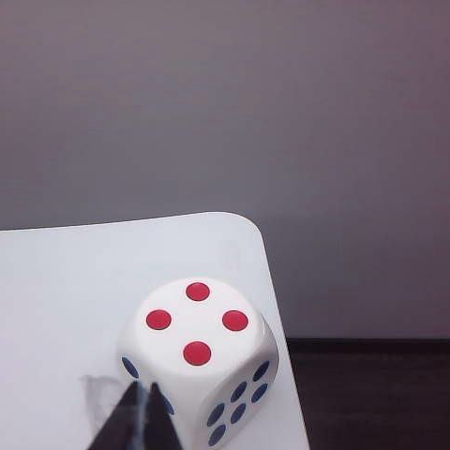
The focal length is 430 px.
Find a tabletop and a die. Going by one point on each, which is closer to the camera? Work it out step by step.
Tabletop: pixel (1, 319), depth ≈ 38.6 cm
Die: pixel (199, 360), depth ≈ 24.5 cm
Comparison: 24.5 < 38.6
Answer: die
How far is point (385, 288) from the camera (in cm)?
100.0
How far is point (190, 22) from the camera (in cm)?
65.3
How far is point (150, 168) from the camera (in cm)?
81.1
